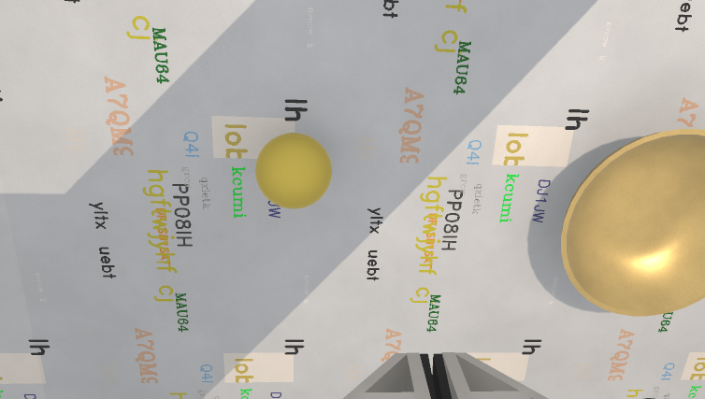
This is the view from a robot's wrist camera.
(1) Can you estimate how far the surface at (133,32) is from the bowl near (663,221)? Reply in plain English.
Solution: They're about 316 millimetres apart.
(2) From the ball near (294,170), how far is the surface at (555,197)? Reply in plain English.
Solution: 159 millimetres or so.
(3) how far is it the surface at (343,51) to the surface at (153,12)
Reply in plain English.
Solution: Looks like 96 millimetres.
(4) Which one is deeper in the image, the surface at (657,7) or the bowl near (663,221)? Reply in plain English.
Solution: Probably the bowl near (663,221).
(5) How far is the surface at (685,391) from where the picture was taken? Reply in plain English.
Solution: It's 423 millimetres away.
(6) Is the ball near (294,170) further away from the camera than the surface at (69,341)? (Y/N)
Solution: N
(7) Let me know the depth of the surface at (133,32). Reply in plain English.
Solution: Close to 307 millimetres.
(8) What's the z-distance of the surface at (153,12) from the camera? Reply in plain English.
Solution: Somewhere near 303 millimetres.
